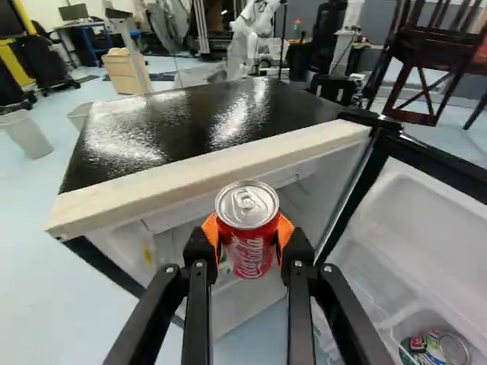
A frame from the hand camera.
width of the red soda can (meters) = 0.050
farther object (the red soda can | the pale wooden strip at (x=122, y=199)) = pale wooden strip
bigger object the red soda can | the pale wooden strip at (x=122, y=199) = pale wooden strip
